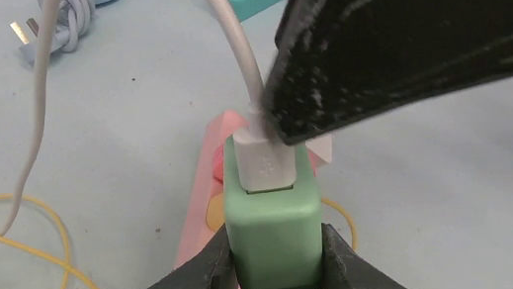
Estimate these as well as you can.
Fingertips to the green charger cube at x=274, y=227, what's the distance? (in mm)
41 millimetres
